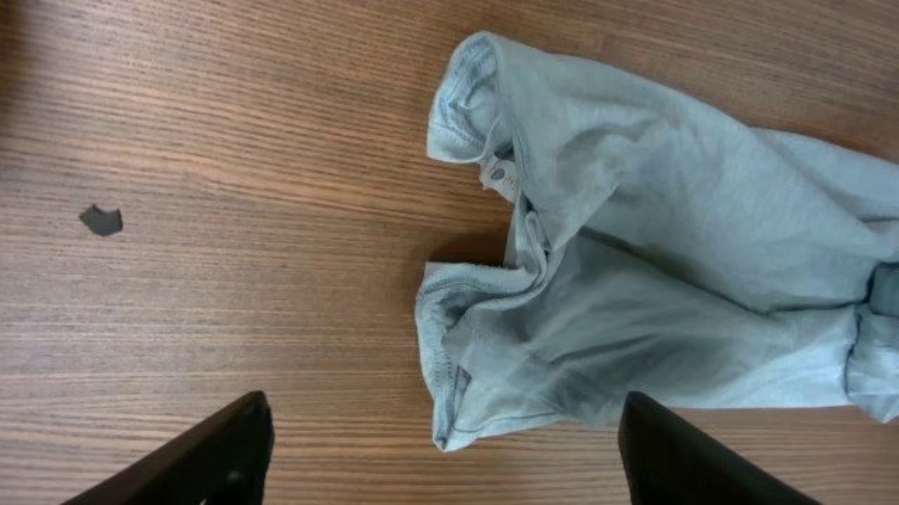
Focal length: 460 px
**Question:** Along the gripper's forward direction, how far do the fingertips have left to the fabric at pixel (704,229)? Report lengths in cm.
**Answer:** 15.7

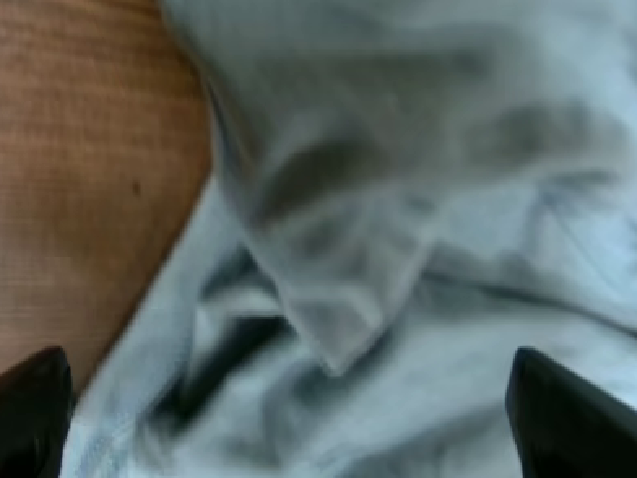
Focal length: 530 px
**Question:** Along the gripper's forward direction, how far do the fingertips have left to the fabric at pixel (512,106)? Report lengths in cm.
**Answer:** 4.9

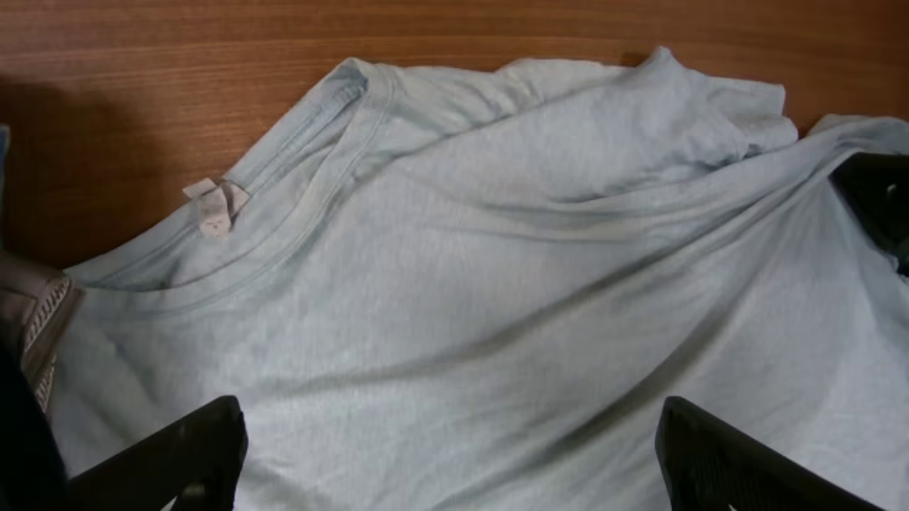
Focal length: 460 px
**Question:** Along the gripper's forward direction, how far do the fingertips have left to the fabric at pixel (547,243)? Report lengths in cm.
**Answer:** 21.4

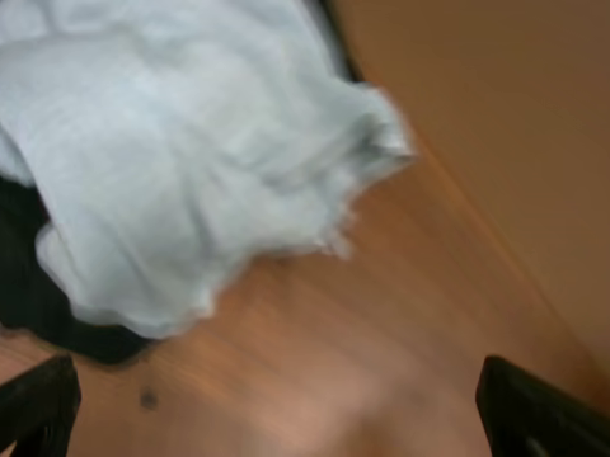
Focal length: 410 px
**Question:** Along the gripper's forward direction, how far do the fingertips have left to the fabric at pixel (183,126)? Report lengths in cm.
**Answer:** 9.1

